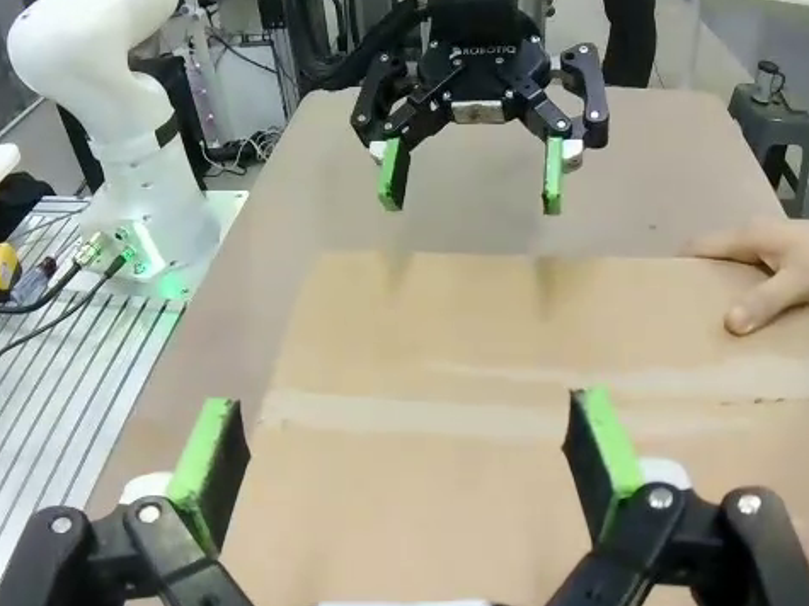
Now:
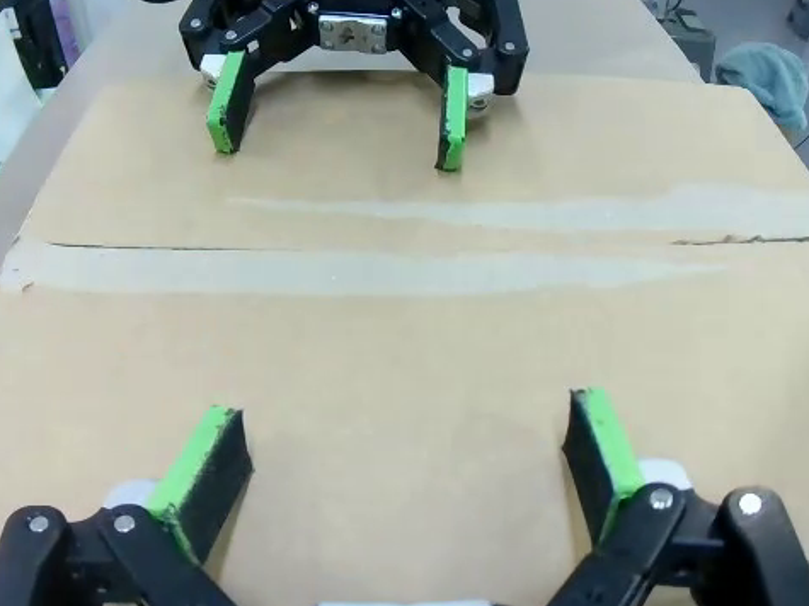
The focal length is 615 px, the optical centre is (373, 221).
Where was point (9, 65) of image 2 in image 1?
[185, 177]
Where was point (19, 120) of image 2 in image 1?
[195, 224]
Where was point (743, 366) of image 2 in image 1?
hidden
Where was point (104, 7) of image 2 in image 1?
[240, 85]
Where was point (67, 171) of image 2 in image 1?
[298, 329]
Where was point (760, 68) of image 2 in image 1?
out of view
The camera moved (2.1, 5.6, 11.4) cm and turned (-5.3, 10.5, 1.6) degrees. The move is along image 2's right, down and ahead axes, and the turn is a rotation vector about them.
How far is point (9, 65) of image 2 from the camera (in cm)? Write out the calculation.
Match in image 1: (185, 177)
Lens distortion: too large to triangulate
Depth ≈ 57.0 cm
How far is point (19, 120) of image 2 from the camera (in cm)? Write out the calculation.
Match in image 1: (195, 224)
Lens distortion: too large to triangulate
Depth ≈ 59.8 cm
